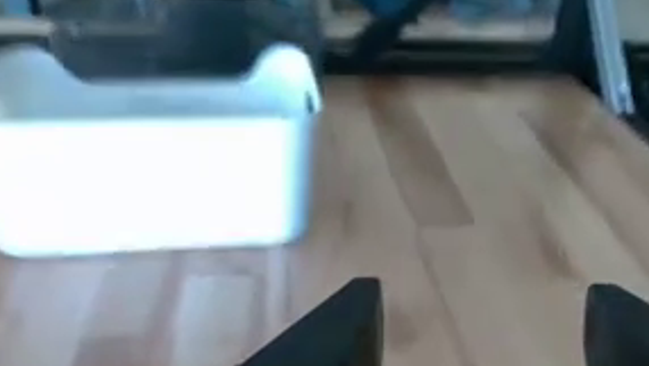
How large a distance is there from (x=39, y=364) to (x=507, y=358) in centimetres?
22.3

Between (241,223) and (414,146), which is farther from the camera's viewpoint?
(414,146)

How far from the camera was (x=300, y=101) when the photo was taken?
0.506m

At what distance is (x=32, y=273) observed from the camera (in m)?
0.430

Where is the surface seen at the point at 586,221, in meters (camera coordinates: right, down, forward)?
(0.183, 0.027, 0.492)

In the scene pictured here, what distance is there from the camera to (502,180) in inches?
21.50

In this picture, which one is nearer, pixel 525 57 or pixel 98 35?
pixel 98 35

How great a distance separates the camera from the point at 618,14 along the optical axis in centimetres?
74.0

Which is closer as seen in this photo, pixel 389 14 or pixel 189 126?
pixel 189 126

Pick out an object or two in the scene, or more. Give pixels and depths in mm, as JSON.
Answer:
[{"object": "bin", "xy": [137, 169], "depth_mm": 417}]

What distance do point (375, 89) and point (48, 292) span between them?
396mm

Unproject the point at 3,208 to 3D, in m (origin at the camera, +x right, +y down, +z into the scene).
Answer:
(-0.172, 0.014, 0.427)

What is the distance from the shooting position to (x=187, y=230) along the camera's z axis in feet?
1.436

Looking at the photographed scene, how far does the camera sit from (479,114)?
670mm

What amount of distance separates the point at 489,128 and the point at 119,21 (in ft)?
1.094

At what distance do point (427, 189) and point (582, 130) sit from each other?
0.658ft

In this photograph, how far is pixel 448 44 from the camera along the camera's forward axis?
2.560ft

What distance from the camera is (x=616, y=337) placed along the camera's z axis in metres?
0.088
